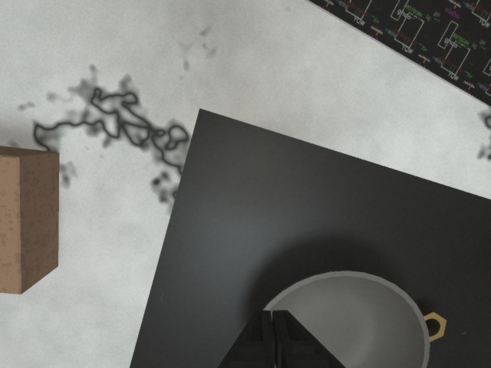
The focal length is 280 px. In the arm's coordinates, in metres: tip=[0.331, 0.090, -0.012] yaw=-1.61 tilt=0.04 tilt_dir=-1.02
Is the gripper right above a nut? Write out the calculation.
Nut: pixel (433, 323)
Spot straight below the gripper: (255, 247)
Error right in the picture: about 0.117 m
Error up in the picture: about -0.055 m
Picture right, in the arm's axes = (cos(yaw), sin(yaw)) = (cos(-1.61), sin(-1.61)) = (-0.039, -0.999)
Picture up, in the arm's axes = (-sin(yaw), cos(yaw)) = (0.999, -0.039)
Move = error right * picture right + error up * picture up = 0.117 * (-0.039, -0.999) + (-0.055) * (0.999, -0.039) = (-0.060, -0.115) m
Target = tip + move = (0.331, 0.090) + (-0.060, -0.115) = (0.271, -0.025) m
Length of the move = sqrt((-0.060)^2 + (-0.115)^2) = 0.130 m
Lined up (within 0.02 m)? 0.130 >= 0.02, so no
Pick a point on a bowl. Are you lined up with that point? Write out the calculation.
Bowl: pixel (358, 319)
Spot straight below the gripper: (255, 247)
Error right in the picture: about 0.066 m
Error up in the picture: about -0.050 m
Picture right, in the arm's axes = (cos(yaw), sin(yaw)) = (cos(-1.61), sin(-1.61)) = (-0.039, -0.999)
Picture up, in the arm's axes = (-sin(yaw), cos(yaw)) = (0.999, -0.039)
Move = error right * picture right + error up * picture up = 0.066 * (-0.039, -0.999) + (-0.050) * (0.999, -0.039) = (-0.053, -0.064) m
Target = tip + move = (0.331, 0.090) + (-0.053, -0.064) = (0.278, 0.026) m
Length of the move = sqrt((-0.053)^2 + (-0.064)^2) = 0.083 m
Lined up (within 0.02 m)? 0.083 >= 0.02, so no
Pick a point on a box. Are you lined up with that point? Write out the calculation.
Box: pixel (28, 217)
Spot straight below the gripper: (255, 247)
Error right in the picture: about -0.116 m
Error up in the picture: about 0.029 m
Picture right, in the arm's axes = (cos(yaw), sin(yaw)) = (cos(-1.61), sin(-1.61)) = (-0.039, -0.999)
Picture up, in the arm's axes = (-sin(yaw), cos(yaw)) = (0.999, -0.039)
Move = error right * picture right + error up * picture up = -0.116 * (-0.039, -0.999) + 0.029 * (0.999, -0.039) = (0.033, 0.115) m
Target = tip + move = (0.331, 0.090) + (0.033, 0.115) = (0.364, 0.205) m
Length of the move = sqrt(0.033^2 + 0.115^2) = 0.120 m
Lined up (within 0.02 m)? 0.120 >= 0.02, so no
